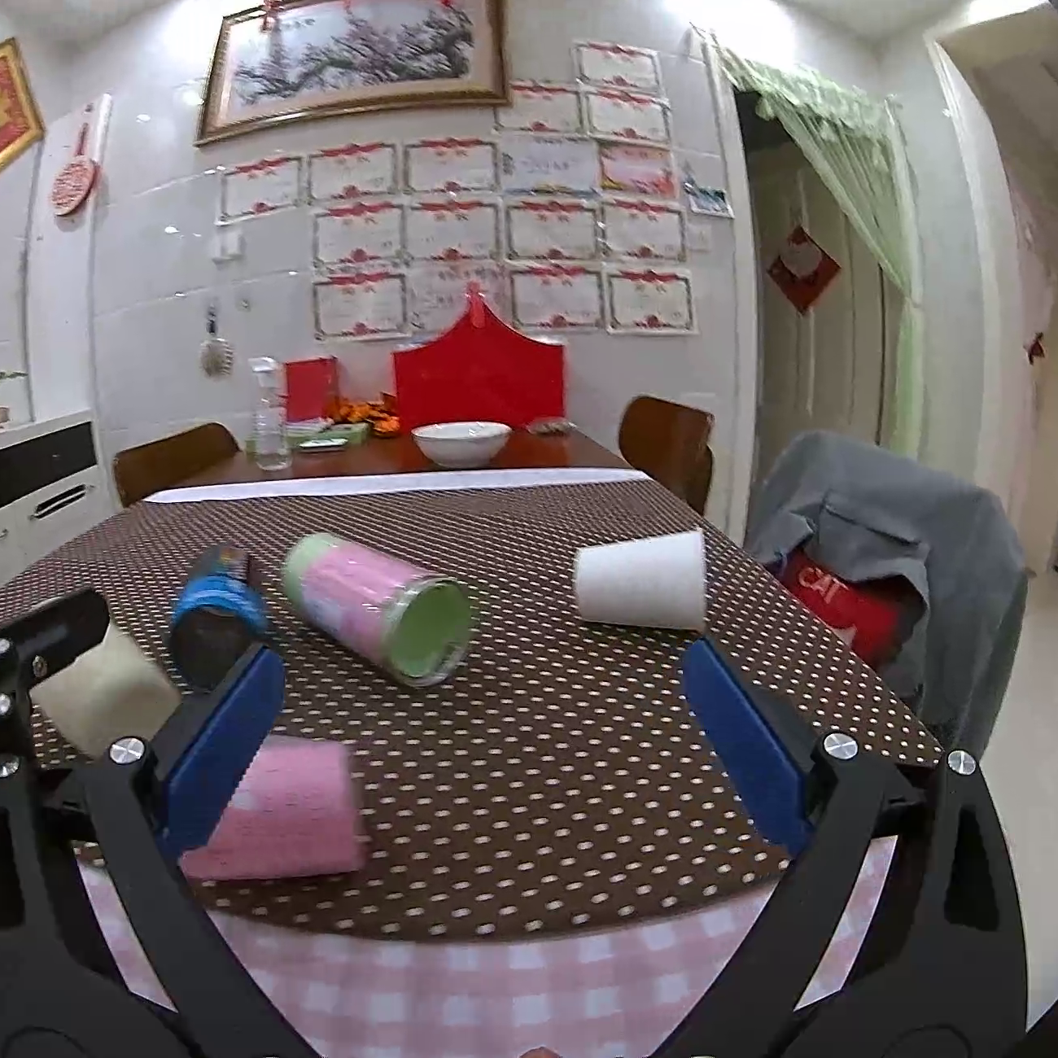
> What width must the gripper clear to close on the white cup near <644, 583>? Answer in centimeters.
approximately 6.0 cm
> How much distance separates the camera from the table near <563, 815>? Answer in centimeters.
approximately 19.1 cm
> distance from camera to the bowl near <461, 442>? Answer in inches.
approximately 32.2 in
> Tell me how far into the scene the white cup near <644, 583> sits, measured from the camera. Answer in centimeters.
approximately 31.7 cm
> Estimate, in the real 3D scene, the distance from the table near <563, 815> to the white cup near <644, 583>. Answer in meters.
approximately 0.168 m
